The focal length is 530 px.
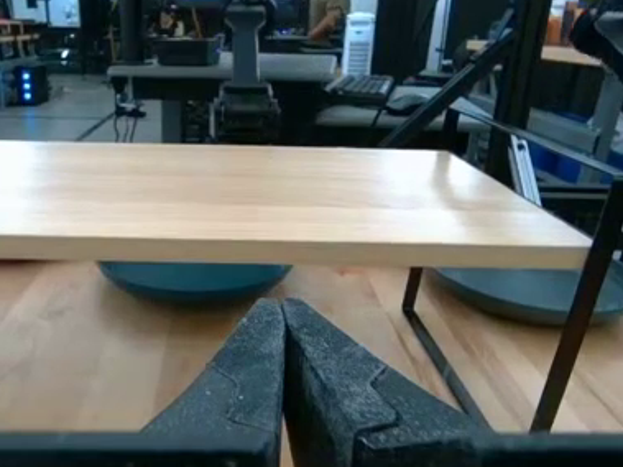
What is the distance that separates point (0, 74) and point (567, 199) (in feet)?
15.23

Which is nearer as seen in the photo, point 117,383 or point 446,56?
point 117,383

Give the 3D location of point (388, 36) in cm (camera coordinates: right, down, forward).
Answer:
(65.1, -171.1, 477.9)

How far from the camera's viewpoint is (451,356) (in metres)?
0.42

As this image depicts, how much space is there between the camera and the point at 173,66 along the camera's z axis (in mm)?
1096

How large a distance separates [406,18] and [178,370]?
4890mm

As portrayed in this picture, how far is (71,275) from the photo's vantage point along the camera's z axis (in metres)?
0.49

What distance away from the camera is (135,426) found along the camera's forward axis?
0.32 metres

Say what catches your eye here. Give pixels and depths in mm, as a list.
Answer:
- shelf [183,198]: 285 mm

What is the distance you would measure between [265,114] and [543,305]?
16.04 inches

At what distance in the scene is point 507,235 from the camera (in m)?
0.27

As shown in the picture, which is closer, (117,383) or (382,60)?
(117,383)

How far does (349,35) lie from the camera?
3601 millimetres

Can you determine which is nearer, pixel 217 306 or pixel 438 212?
pixel 438 212

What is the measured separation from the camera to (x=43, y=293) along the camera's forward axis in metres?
0.46

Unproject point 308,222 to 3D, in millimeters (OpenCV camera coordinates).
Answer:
(-3, -5, 262)

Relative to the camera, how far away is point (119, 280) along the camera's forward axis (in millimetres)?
452

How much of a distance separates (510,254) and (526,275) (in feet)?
1.06
